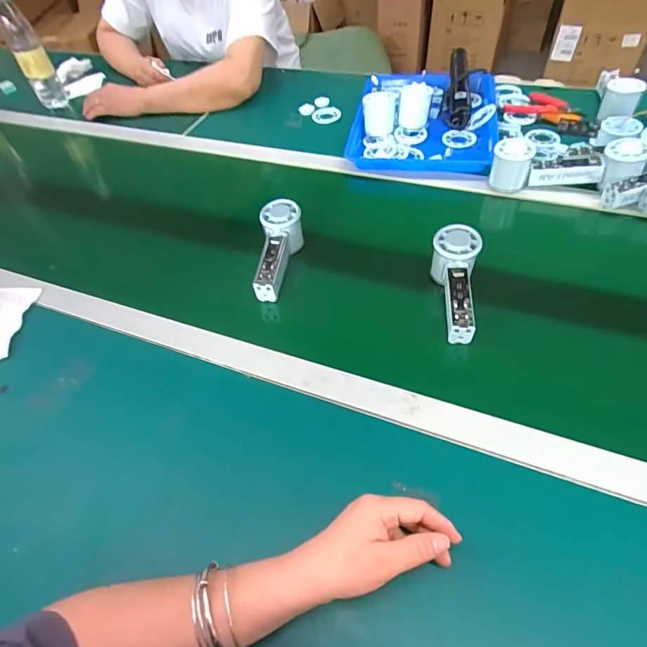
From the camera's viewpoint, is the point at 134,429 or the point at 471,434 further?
the point at 134,429

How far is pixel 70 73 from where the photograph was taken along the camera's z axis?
1208mm

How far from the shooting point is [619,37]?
2234 mm

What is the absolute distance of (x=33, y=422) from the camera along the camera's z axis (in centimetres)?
48.0

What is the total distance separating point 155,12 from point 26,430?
3.705 ft

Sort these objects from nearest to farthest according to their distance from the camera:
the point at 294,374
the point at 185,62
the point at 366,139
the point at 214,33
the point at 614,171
the point at 294,374 → the point at 614,171 → the point at 366,139 → the point at 214,33 → the point at 185,62

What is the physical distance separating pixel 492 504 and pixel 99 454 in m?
0.410

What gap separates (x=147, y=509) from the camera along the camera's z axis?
41.9 centimetres

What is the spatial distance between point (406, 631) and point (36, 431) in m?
0.440

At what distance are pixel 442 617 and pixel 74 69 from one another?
1.503 meters

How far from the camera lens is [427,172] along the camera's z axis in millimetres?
754

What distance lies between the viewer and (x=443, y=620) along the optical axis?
0.320m

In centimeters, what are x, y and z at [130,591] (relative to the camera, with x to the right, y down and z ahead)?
(-14.7, 20.4, 30.5)

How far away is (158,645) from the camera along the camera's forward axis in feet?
0.950

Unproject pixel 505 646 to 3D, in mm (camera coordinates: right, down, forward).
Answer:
(140, 250, 311)

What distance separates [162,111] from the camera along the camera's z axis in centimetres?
103.0

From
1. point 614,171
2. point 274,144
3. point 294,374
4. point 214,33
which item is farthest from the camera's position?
point 214,33

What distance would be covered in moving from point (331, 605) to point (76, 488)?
29.3cm

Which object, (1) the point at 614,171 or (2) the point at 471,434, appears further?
(1) the point at 614,171

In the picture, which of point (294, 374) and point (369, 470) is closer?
point (369, 470)

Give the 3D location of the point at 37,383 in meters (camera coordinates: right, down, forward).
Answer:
(-0.357, 0.077, 0.521)

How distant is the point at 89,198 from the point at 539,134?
120.9 centimetres

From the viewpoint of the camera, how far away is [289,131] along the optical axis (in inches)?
36.63
